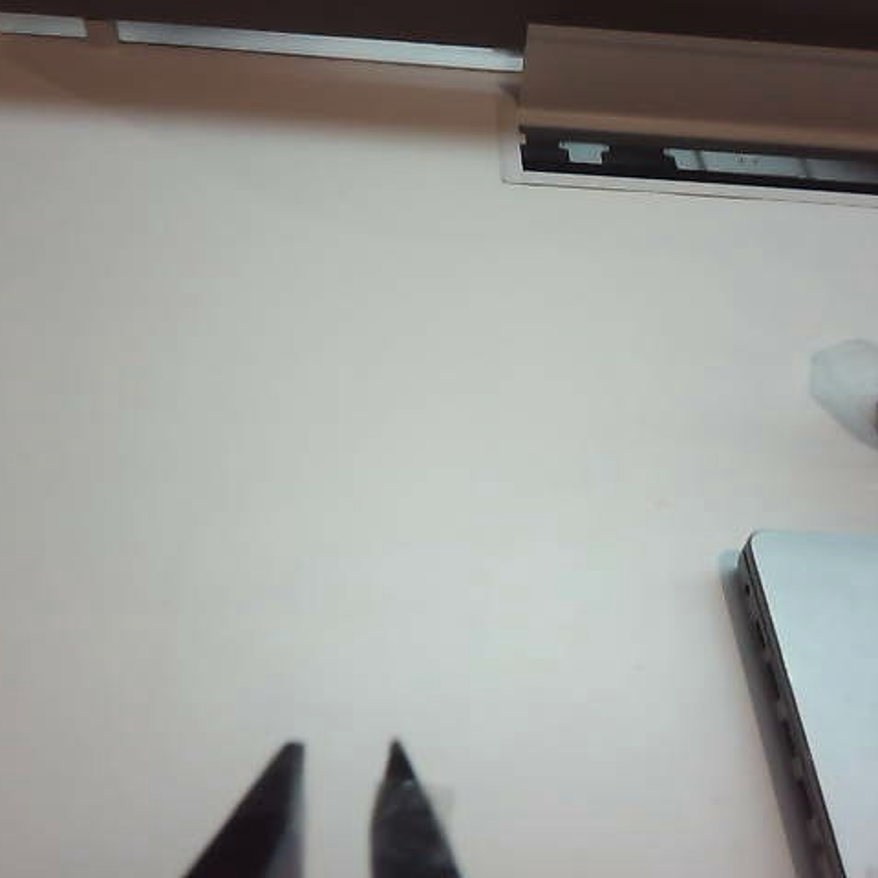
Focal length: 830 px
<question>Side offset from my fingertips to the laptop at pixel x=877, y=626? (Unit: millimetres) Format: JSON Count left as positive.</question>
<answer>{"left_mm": -178}</answer>
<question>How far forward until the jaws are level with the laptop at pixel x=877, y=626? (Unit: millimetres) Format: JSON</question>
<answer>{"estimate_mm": 179}</answer>
